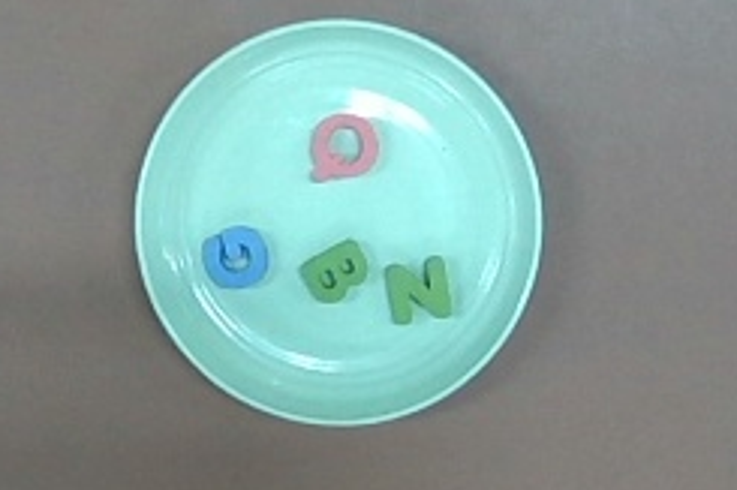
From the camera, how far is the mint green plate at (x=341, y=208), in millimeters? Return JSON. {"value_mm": 586}
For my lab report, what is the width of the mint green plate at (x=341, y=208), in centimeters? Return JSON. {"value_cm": 19.7}
